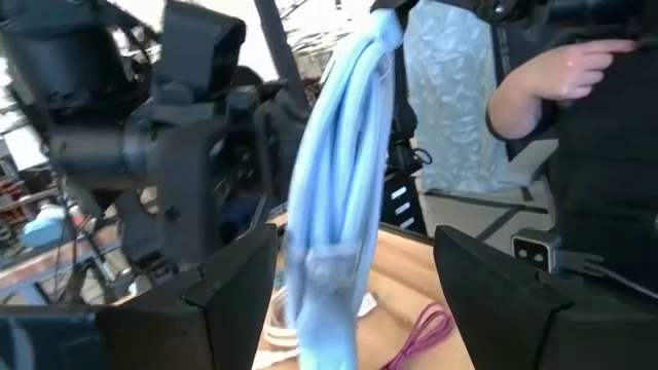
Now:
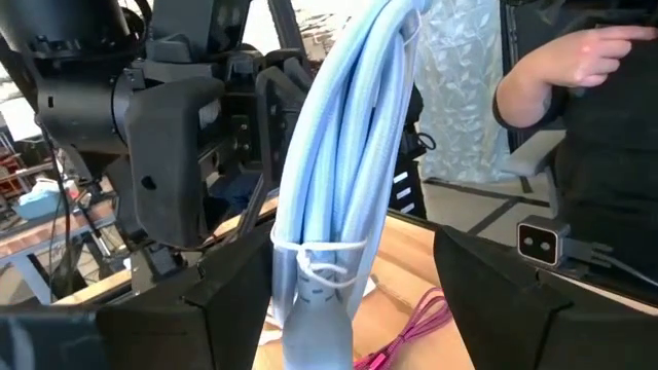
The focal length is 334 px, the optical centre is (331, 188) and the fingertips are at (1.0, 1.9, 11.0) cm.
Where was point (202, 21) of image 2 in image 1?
[202, 66]
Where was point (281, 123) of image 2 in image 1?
[278, 152]
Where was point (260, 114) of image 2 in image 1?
[260, 145]
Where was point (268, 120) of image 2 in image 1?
[267, 150]
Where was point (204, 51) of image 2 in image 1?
[205, 93]
